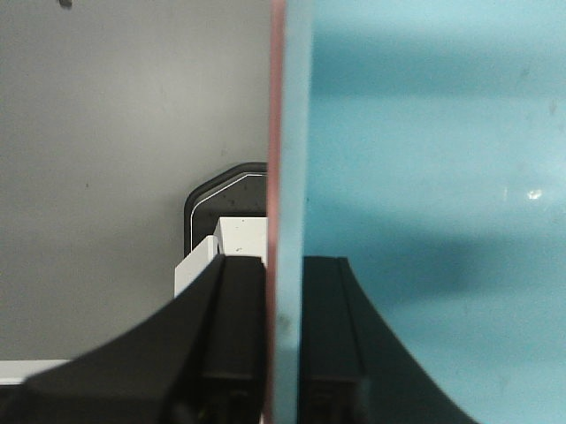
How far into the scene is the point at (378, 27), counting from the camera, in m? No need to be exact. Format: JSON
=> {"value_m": 0.14}
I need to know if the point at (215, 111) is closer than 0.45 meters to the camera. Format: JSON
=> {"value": false}
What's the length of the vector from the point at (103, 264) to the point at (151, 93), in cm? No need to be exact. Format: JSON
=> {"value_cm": 42}
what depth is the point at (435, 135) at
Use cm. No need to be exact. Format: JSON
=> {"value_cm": 15}
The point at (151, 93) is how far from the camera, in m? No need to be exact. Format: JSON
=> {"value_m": 0.94}
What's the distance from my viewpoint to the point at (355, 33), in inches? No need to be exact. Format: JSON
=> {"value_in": 6}
